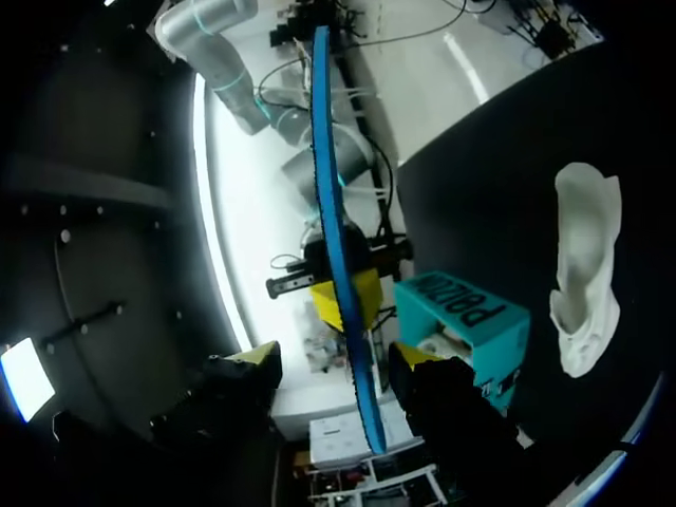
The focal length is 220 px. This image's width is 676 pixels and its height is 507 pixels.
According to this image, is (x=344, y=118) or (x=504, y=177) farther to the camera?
(x=344, y=118)

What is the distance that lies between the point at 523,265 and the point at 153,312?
321.4cm

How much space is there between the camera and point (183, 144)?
93.44 inches

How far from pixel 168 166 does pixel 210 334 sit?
2597mm

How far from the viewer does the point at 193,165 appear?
7.848ft

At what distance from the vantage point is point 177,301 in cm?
251.3

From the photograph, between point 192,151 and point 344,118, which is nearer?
point 192,151

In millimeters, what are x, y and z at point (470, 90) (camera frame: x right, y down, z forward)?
(853, -1079, 925)

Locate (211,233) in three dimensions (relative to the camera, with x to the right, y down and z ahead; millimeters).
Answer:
(-1640, -326, 2582)

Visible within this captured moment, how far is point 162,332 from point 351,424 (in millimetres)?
2840

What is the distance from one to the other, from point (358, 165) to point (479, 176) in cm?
26.9

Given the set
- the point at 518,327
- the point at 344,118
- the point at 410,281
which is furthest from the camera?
the point at 344,118

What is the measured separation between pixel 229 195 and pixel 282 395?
335.8 centimetres

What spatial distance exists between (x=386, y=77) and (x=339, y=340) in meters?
3.605

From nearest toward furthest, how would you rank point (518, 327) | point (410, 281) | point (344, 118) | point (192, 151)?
1. point (518, 327)
2. point (410, 281)
3. point (192, 151)
4. point (344, 118)

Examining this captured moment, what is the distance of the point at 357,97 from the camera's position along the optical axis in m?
2.858

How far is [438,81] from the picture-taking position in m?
1.170

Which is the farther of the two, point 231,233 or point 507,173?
point 231,233

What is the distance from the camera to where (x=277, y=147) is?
2789 mm

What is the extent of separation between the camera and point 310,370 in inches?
130.97

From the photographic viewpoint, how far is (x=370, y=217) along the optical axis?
309.1cm

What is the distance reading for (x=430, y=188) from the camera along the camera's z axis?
1.940ft

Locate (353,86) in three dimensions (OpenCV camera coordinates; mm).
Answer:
(264, -2843, 2862)
